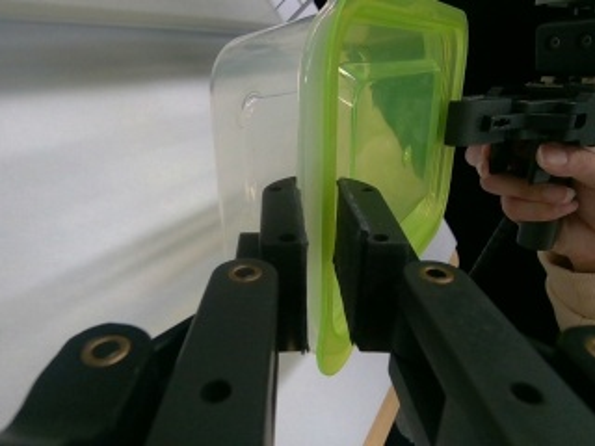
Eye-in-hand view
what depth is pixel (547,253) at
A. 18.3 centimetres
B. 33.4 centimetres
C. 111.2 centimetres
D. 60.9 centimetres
B.
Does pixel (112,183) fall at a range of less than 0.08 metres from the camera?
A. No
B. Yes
A.
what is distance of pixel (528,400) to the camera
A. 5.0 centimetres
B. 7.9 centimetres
A.
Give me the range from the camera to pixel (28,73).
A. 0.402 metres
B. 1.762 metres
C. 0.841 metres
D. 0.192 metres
D.
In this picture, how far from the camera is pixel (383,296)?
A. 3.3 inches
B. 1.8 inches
A.
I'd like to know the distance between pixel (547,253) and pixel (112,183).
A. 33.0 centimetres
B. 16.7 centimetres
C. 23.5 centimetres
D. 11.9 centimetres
A.
